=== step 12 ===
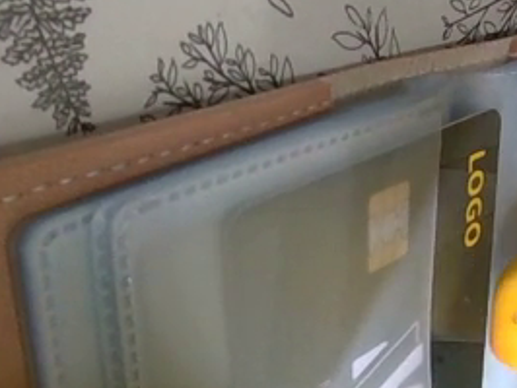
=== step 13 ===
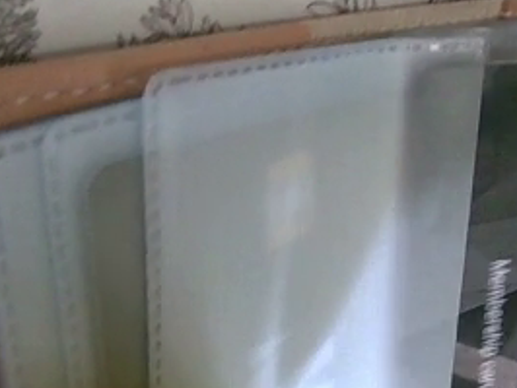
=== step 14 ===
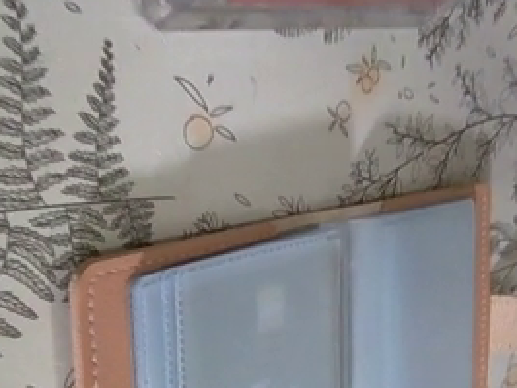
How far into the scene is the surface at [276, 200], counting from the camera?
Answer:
7.7 in.
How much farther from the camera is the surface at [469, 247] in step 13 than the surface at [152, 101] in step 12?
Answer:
1.0 in.
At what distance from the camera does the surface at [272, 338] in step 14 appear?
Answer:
7.2 in.
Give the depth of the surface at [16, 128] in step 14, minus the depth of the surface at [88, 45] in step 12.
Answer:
2.6 in.
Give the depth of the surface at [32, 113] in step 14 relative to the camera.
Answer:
5.7 in.
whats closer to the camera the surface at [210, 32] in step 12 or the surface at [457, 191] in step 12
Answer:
The surface at [210, 32] in step 12.
